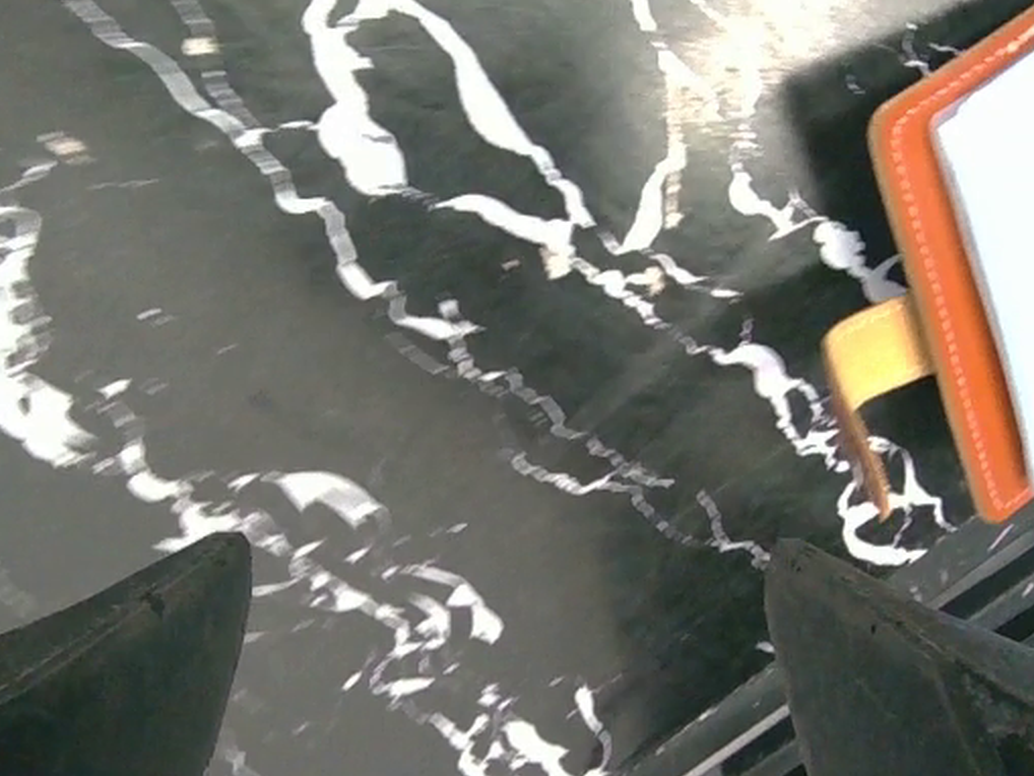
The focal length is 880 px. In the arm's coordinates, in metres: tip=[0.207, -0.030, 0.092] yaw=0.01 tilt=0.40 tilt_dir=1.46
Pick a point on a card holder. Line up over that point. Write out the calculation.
Card holder: pixel (947, 336)
Where the gripper would land: (490, 378)
Offset right in the image ≈ 0.094 m
Offset up in the image ≈ 0.022 m
Image right, in the arm's axes = (cos(yaw), sin(yaw)) = (cos(0.01), sin(0.01)) = (1.000, 0.010)
Image up, in the arm's axes = (-sin(yaw), cos(yaw)) = (-0.010, 1.000)
Move = offset right × image right + offset up × image up = 0.094 × (1.000, 0.010) + 0.022 × (-0.010, 1.000) = (0.094, 0.023) m
Goal = tip + move = (0.207, -0.030) + (0.094, 0.023) = (0.301, -0.007) m
Distance to move = √(0.094² + 0.023²) = 0.097 m
Lined up before moving (within 0.02 m)? 0.097 ≥ 0.02, so no
